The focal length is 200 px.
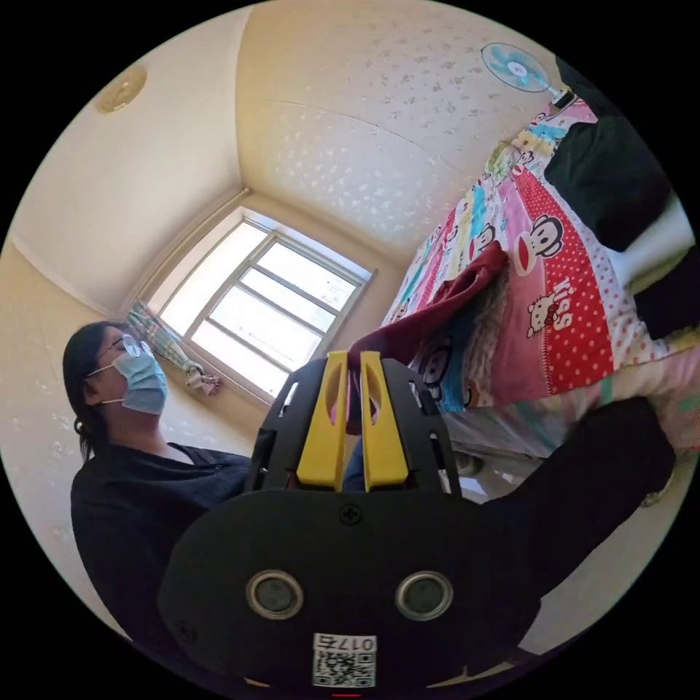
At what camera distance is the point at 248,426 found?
1677 millimetres

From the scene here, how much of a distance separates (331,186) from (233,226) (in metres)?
1.583

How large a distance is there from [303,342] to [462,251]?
5.647 feet

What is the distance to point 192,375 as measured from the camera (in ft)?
4.867

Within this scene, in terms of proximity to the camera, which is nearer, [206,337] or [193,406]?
[193,406]

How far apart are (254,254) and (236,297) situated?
0.637m

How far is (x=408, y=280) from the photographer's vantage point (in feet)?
5.063

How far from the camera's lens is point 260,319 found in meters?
2.100

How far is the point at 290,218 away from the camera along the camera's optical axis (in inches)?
86.56

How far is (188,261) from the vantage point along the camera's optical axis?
6.313 ft

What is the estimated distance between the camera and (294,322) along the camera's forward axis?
2175mm

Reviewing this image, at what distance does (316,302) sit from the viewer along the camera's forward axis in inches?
89.63

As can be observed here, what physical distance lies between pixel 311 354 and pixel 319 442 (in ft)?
6.815

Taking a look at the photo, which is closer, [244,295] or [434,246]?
[434,246]

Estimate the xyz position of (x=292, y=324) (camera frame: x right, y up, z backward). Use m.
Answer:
(-0.636, 0.359, -2.167)

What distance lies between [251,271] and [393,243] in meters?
1.702

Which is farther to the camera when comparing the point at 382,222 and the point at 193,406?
the point at 382,222

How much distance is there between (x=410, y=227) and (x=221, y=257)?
2306mm

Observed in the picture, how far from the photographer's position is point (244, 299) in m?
2.104

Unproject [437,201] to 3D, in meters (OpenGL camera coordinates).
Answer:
(0.756, 1.333, -1.362)

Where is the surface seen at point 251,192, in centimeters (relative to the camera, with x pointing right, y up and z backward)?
(-141.4, 236.0, -217.9)
